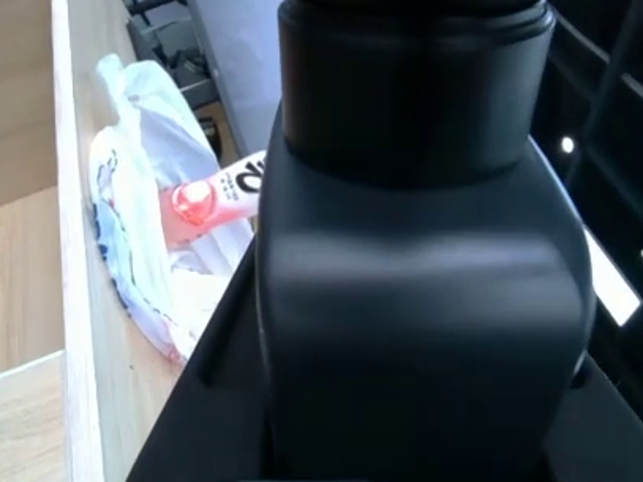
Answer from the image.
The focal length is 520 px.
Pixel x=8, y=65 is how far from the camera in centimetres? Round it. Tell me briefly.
The depth at pixel x=8, y=65 is 87 centimetres.
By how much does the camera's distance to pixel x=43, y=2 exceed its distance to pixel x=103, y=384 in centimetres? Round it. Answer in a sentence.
The additional distance from the camera to pixel x=43, y=2, beyond pixel x=103, y=384, is 46 centimetres.
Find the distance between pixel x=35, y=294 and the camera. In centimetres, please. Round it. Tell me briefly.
The photo places pixel x=35, y=294 at a depth of 91 centimetres.
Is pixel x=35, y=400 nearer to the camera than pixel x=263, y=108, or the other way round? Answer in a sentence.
Of pixel x=263, y=108 and pixel x=35, y=400, the one in front from the camera's view is pixel x=35, y=400.
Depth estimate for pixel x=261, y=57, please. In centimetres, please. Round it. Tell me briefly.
The depth at pixel x=261, y=57 is 91 centimetres.
